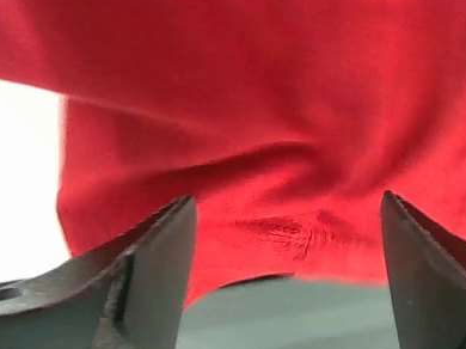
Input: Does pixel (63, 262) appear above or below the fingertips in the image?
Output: Below.
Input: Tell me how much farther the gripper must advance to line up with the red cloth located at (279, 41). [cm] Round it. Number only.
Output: 4
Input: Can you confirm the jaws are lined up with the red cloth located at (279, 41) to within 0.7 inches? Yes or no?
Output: No.
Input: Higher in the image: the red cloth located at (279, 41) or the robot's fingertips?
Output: The red cloth located at (279, 41).
